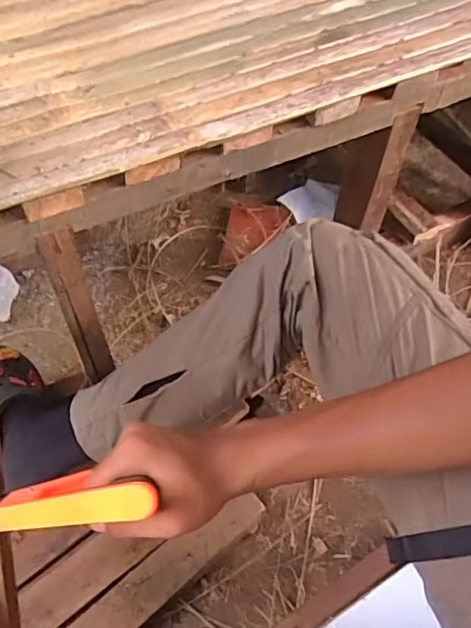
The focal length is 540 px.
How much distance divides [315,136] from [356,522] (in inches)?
20.14

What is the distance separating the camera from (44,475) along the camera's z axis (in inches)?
24.56

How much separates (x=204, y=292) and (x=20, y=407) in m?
0.43

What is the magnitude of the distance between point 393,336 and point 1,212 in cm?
38.5

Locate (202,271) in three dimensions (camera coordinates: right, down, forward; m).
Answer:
(-0.069, -0.072, 1.016)

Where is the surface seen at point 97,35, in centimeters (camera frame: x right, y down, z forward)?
(-17.0, -32.8, 65.8)

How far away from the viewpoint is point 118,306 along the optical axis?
99.2cm

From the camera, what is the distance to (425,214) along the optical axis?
0.99 metres

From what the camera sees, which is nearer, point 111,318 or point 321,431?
point 321,431

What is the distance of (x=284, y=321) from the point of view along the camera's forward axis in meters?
0.61

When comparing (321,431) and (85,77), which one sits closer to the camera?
(321,431)

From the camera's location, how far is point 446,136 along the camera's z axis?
1.15 m

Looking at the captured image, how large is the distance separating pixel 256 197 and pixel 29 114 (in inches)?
24.29

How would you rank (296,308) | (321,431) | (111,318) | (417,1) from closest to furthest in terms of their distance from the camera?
1. (321,431)
2. (296,308)
3. (417,1)
4. (111,318)

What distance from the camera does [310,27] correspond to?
0.67m

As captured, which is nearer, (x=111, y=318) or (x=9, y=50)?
(x=9, y=50)

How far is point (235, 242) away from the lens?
1.03m

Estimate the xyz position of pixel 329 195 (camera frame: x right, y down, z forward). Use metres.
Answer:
(0.185, -0.236, 1.153)

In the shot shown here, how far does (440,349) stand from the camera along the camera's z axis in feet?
1.72

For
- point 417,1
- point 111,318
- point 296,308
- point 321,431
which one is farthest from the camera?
point 111,318

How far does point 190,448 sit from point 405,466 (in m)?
0.16

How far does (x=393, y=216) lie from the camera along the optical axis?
990mm

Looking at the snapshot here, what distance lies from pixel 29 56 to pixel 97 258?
46.2 cm
